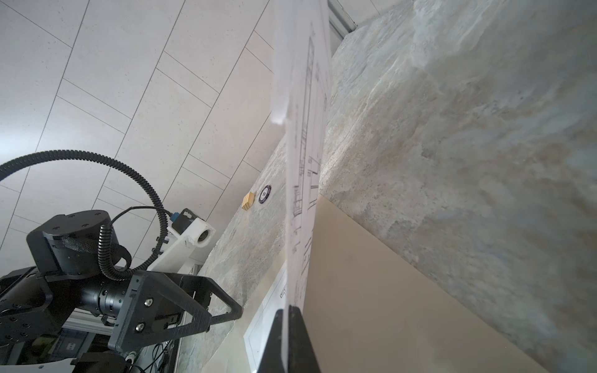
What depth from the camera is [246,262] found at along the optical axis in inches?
14.65

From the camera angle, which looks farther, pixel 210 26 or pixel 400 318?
pixel 210 26

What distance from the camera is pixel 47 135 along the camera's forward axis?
0.466 meters

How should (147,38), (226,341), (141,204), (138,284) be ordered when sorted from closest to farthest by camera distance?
(138,284), (226,341), (147,38), (141,204)

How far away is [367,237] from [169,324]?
235 millimetres

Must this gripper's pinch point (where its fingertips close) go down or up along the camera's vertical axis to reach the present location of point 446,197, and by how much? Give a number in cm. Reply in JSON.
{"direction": "up", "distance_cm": 5.1}

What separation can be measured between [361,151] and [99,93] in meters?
0.570

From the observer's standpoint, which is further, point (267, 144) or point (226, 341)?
point (267, 144)

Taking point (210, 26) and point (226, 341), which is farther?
point (210, 26)

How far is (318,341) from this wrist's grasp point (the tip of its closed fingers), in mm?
111

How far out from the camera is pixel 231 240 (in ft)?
1.630

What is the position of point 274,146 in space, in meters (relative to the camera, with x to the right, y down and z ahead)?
(-0.042, -0.138, 0.599)

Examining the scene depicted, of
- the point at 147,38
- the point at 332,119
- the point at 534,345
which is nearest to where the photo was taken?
the point at 534,345

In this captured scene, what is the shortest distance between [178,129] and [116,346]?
1.504 feet

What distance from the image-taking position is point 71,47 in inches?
16.67

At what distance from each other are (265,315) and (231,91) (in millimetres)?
481

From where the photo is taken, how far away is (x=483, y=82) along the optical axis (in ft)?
0.540

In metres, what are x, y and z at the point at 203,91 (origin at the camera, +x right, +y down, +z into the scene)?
(-0.207, -0.245, 0.508)

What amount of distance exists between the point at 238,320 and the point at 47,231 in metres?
0.247

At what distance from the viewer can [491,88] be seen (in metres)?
0.157

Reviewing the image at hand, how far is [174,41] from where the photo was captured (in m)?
0.458

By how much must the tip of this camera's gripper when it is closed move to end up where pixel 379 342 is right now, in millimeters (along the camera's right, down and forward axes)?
(63, 40, 47)

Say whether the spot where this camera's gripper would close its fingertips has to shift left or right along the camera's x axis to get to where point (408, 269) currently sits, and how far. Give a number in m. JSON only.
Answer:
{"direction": "right", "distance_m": 0.085}

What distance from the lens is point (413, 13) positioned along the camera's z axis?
0.291 m

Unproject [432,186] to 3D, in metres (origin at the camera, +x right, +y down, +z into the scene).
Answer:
(0.110, -0.009, 0.160)

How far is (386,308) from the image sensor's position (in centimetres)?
14.7

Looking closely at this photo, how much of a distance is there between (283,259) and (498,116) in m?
0.244
